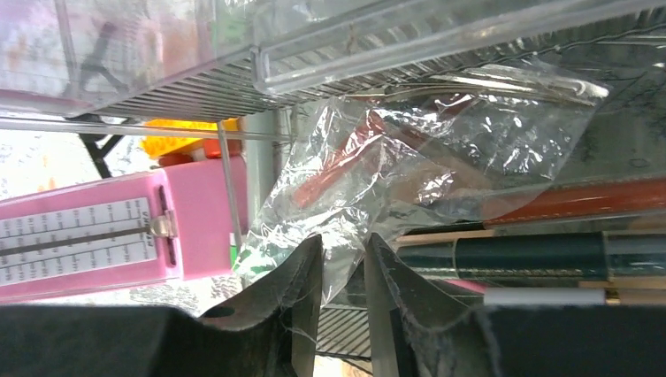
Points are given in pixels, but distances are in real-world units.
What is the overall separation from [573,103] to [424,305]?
0.15 meters

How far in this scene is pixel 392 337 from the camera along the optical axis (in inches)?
2.56

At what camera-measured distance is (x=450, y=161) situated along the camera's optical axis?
0.662 ft

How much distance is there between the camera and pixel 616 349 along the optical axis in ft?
0.10

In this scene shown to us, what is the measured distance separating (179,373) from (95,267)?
9.39 inches

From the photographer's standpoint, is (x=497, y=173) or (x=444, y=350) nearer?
(x=444, y=350)

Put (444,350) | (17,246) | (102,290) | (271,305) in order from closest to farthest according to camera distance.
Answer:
(444,350) → (271,305) → (17,246) → (102,290)

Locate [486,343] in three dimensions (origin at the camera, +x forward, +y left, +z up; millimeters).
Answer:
(32, -13, -13)

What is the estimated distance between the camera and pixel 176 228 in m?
0.26

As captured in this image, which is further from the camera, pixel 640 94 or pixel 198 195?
pixel 198 195

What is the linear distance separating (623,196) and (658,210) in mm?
13

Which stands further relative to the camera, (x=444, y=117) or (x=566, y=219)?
(x=444, y=117)

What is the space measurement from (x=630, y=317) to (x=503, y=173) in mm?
170

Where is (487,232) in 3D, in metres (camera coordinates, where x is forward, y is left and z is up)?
(0.193, -0.079, -0.022)

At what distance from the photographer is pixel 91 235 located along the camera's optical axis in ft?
0.75

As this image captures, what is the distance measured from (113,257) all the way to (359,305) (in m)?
0.16

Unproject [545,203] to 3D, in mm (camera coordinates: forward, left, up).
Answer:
(174, -99, -7)

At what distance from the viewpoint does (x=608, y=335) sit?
3.1cm

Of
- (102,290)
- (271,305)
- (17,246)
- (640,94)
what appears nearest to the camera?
(271,305)

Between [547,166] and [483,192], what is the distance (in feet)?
0.10

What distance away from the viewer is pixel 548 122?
180 mm

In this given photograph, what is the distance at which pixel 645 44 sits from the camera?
163 mm

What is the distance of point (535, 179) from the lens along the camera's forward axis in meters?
0.18
